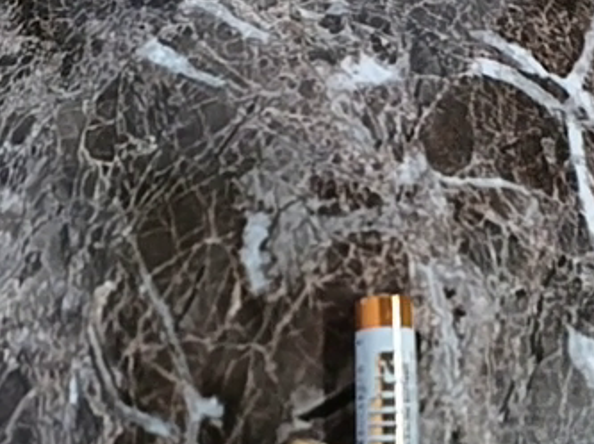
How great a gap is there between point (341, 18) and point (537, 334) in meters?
0.081

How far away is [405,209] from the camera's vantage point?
0.388 feet

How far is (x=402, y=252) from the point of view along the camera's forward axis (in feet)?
0.377

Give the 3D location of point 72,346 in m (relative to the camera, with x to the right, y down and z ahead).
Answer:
(-0.042, 0.023, 0.109)

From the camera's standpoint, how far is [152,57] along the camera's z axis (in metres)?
0.134

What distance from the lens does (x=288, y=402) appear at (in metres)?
0.104

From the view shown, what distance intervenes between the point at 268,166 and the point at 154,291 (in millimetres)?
34

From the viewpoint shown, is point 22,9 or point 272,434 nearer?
point 272,434

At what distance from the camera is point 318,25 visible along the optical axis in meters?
0.136

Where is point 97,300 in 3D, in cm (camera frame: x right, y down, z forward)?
(-3.8, 1.5, 11.2)

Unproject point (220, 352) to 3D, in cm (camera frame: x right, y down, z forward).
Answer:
(-1.4, 2.3, 10.8)

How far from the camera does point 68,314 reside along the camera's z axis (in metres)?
0.111

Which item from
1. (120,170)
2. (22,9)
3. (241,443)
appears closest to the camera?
(241,443)

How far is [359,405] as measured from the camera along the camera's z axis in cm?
9.9

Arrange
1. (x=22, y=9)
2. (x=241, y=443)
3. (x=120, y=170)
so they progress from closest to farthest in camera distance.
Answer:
(x=241, y=443)
(x=120, y=170)
(x=22, y=9)

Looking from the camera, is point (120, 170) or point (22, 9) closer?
point (120, 170)

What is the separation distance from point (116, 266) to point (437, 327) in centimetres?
6.2

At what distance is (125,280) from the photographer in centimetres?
11.4

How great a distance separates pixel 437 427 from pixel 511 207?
0.150ft

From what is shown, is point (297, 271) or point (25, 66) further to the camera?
point (25, 66)

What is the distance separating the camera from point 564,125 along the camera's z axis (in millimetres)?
126

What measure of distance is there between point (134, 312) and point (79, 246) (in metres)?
0.019

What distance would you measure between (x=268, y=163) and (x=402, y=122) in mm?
29
